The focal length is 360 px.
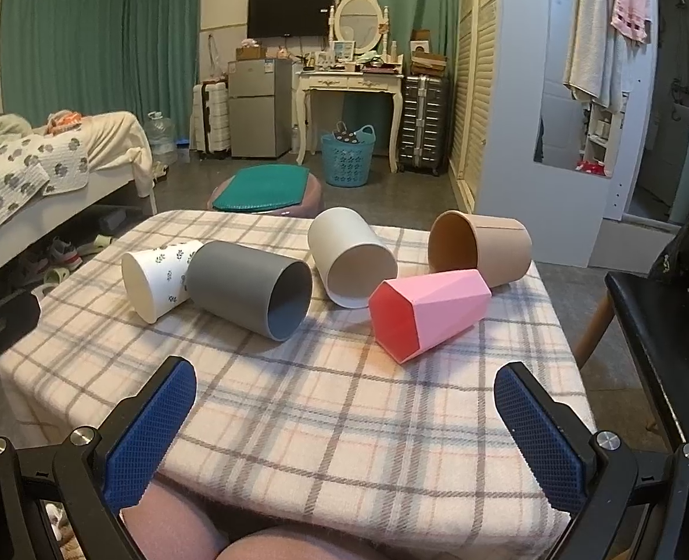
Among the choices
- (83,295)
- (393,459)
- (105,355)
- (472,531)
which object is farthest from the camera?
(83,295)

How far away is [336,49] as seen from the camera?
2326mm

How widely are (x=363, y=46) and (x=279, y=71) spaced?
677mm

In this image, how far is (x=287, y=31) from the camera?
2.35 metres

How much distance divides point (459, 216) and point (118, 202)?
200.6cm

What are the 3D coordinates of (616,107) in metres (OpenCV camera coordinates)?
(1.042, -0.638, 0.956)

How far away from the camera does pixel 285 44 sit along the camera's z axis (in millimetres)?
2443

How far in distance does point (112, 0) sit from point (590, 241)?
432.4 centimetres

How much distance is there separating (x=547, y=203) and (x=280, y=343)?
1376 mm

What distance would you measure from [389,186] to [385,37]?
1.21 meters

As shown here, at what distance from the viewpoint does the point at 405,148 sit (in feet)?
7.82

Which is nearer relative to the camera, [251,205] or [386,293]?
[386,293]

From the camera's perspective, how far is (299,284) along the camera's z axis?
0.31 m

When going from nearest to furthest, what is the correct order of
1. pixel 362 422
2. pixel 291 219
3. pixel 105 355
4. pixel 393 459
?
pixel 393 459
pixel 362 422
pixel 105 355
pixel 291 219

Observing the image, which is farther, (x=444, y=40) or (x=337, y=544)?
(x=444, y=40)

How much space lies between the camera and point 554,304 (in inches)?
46.48

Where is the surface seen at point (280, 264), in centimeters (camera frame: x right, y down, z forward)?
(-5.0, -1.2, 27.9)

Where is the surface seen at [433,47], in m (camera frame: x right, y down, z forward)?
(0.678, -1.762, 2.255)

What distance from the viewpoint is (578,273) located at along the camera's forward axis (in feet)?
4.48

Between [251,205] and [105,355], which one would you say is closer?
[105,355]

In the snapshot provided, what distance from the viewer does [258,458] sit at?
0.693ft

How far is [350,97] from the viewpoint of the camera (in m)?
2.47

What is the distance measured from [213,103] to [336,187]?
51.80 inches
